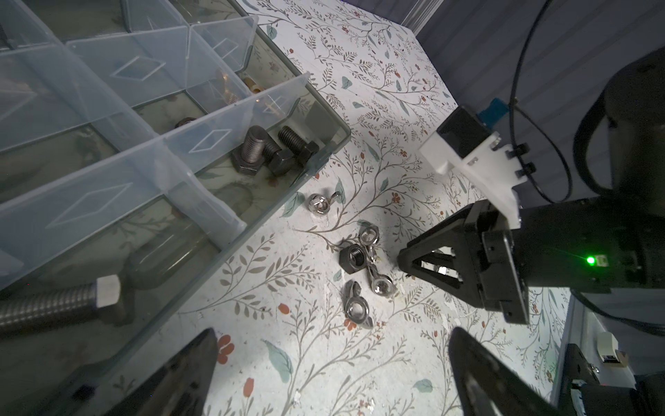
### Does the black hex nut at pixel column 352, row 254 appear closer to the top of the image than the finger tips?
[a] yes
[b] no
[a] yes

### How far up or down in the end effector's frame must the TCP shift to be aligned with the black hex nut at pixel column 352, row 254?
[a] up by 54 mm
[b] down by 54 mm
[b] down by 54 mm

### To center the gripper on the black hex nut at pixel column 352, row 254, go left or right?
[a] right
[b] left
[a] right

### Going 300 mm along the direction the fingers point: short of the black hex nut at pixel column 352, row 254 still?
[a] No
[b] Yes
[a] No

